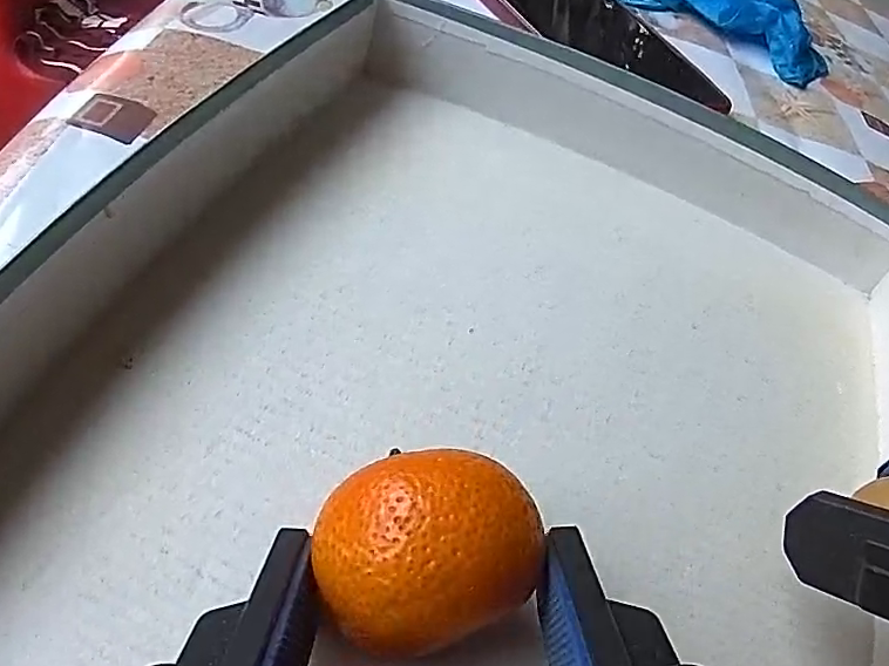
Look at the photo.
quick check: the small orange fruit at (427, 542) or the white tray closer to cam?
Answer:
small orange fruit
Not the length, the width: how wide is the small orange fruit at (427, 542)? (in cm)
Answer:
3.5
